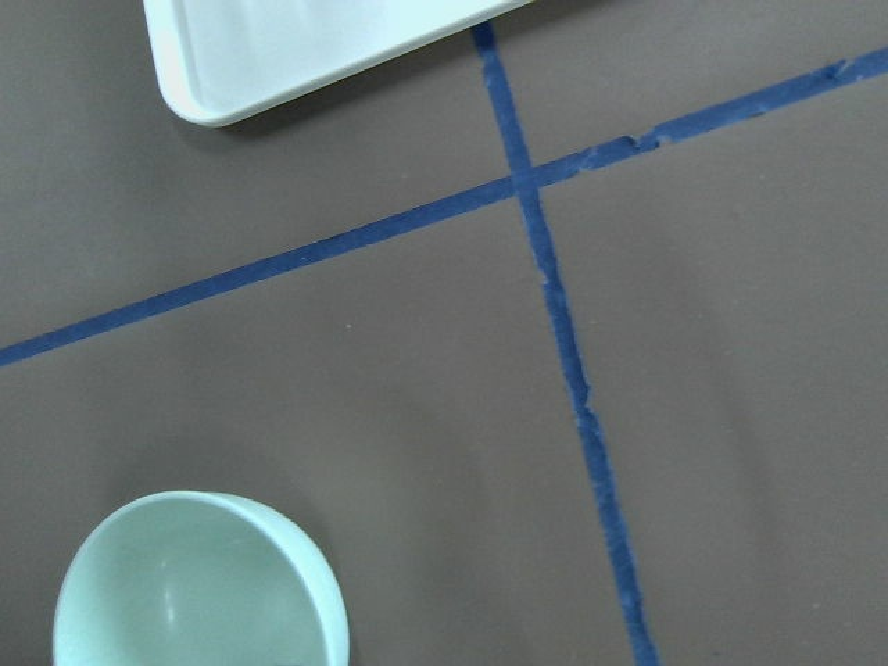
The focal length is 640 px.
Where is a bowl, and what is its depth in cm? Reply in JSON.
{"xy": [186, 579], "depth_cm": 31.6}
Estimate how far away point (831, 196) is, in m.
0.26
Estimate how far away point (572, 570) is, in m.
0.28
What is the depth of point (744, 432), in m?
0.26
